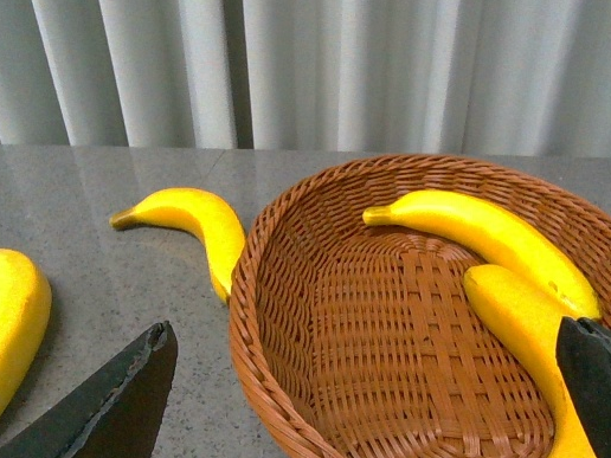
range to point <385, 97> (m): 0.623
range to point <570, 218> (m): 0.349
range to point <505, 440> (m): 0.240
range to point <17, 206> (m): 0.498
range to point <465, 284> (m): 0.323
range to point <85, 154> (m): 0.621
